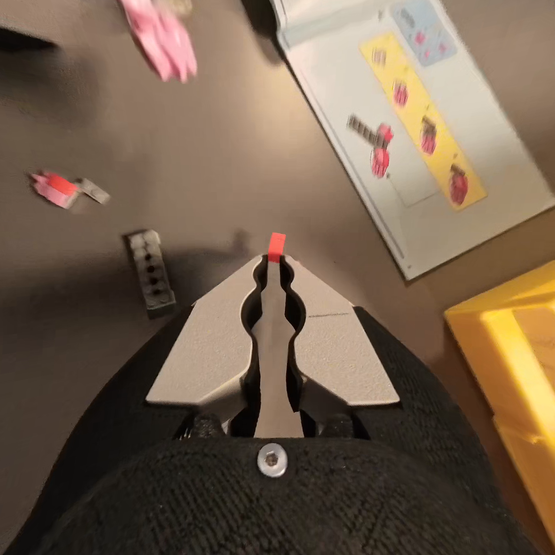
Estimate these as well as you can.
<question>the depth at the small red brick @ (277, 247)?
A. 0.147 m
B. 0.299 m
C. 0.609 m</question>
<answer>A</answer>
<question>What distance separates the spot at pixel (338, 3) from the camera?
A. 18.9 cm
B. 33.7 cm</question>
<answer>A</answer>
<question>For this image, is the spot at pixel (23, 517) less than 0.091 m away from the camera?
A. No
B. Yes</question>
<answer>A</answer>
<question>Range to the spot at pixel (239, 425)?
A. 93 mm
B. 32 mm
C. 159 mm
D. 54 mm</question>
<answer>C</answer>
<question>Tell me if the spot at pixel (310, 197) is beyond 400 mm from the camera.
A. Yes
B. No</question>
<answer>B</answer>
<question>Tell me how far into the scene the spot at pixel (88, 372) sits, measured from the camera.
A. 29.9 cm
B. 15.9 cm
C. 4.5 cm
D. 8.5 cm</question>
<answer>B</answer>
